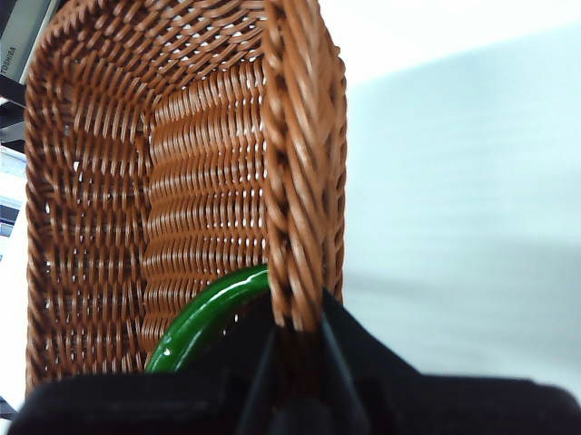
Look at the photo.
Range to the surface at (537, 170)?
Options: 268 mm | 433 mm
268 mm
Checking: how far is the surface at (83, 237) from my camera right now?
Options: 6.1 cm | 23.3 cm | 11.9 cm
23.3 cm
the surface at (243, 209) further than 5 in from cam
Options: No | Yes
Yes
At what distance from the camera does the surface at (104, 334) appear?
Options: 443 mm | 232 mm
232 mm
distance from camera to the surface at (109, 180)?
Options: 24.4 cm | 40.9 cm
24.4 cm
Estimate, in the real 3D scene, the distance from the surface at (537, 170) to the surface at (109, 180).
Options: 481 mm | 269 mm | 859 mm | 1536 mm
269 mm
